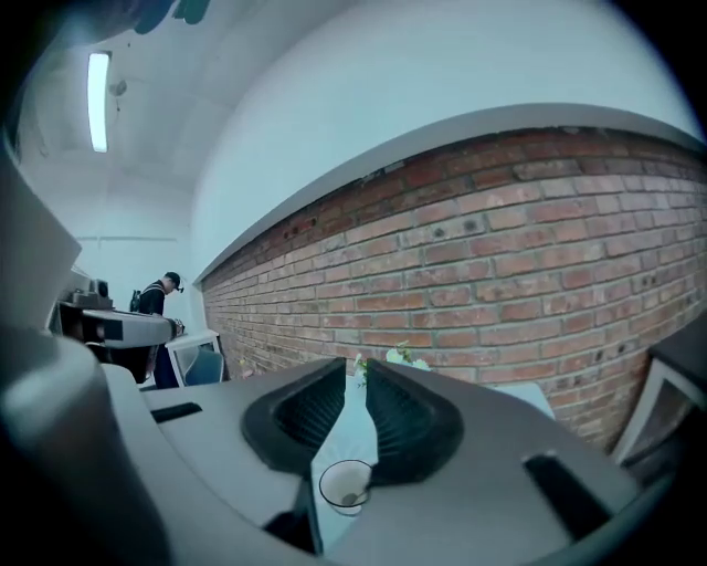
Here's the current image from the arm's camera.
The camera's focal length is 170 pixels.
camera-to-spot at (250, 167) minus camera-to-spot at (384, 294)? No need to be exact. The extra depth of the spot at (250, 167) over the spot at (384, 294) is 192 millimetres.
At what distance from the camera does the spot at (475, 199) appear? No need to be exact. Looking through the camera, the spot at (475, 199) is about 354 millimetres away.
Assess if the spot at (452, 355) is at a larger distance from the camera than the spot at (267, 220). no
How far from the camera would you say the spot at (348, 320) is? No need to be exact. The image puts the spot at (348, 320) at a depth of 581 millimetres.
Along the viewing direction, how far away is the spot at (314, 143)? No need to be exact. The distance from the camera to the spot at (314, 143) is 451 millimetres.
